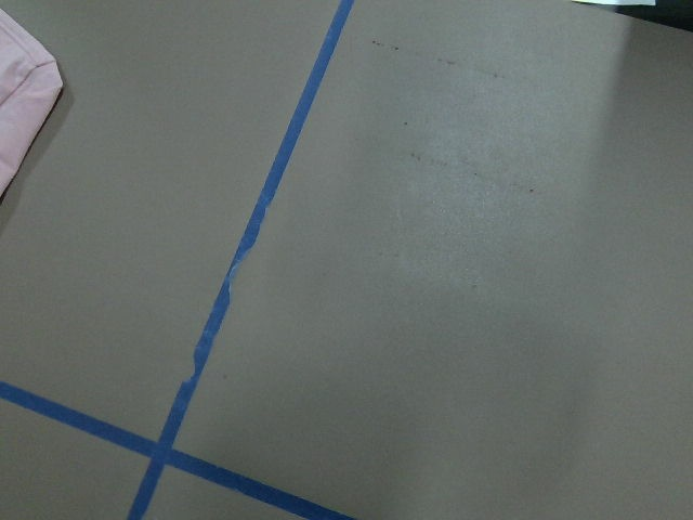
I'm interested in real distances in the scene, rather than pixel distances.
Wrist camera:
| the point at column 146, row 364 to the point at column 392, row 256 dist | 18.0 cm |
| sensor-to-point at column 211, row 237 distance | 35.2 cm |
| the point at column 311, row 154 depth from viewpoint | 36.4 cm |
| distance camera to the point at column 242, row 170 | 36.3 cm |
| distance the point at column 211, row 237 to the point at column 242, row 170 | 5.4 cm |
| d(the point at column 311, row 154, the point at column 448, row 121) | 10.3 cm |
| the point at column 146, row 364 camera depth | 33.3 cm |
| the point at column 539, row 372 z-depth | 32.1 cm |
